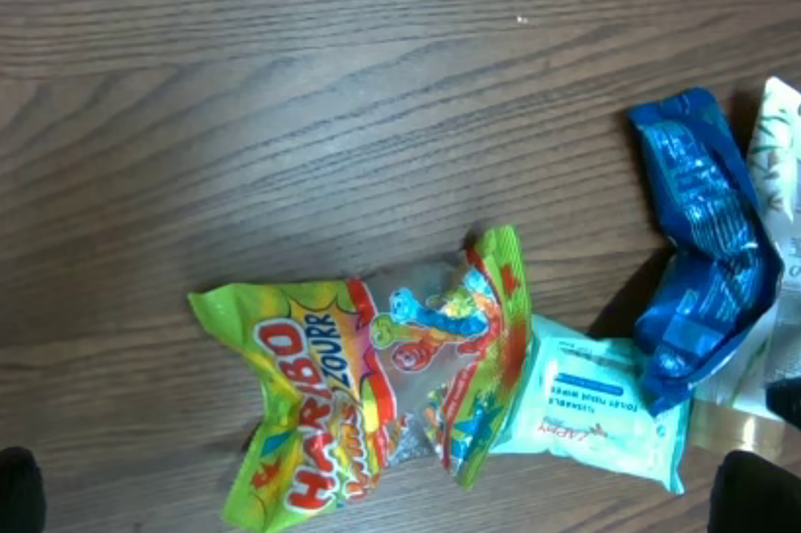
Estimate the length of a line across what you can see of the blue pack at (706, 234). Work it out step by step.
Physical size ≈ 15.4 cm
Opposite edges: (702, 90), (710, 371)
Size in pixels = √((710 - 702)² + (371 - 90)²) = 281 px
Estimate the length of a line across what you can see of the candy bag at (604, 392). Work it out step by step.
Physical size ≈ 7.1 cm
Opposite edges: (589, 464), (616, 338)
Size in pixels = √((616 - 589)² + (464 - 338)²) = 129 px
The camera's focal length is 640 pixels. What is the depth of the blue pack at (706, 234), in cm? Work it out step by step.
Depth = focal length · physical size / size in pixels = 640 · 15.4 / 281 = 35.1 cm
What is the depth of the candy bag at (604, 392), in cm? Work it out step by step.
Depth = focal length · physical size / size in pixels = 640 · 7.1 / 129 = 35.2 cm
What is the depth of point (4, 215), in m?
0.301
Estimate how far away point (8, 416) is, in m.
0.313
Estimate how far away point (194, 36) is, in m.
0.308
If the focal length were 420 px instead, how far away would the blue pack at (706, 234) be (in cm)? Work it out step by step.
Depth = focal length · physical size / size in pixels = 420 · 15.4 / 281 = 23.0 cm
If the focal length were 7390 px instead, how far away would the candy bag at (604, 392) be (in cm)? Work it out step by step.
Depth = focal length · physical size / size in pixels = 7390 · 7.1 / 129 = 406.7 cm
